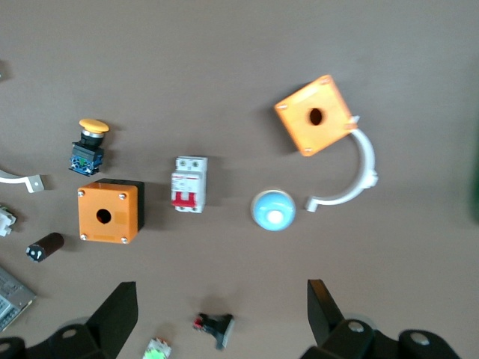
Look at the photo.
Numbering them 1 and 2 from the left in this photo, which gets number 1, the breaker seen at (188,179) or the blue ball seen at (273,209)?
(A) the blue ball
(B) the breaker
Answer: B
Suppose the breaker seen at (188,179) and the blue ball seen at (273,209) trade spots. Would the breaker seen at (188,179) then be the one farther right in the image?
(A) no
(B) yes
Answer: B
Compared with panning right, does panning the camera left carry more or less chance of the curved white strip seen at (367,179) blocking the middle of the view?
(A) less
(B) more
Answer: A
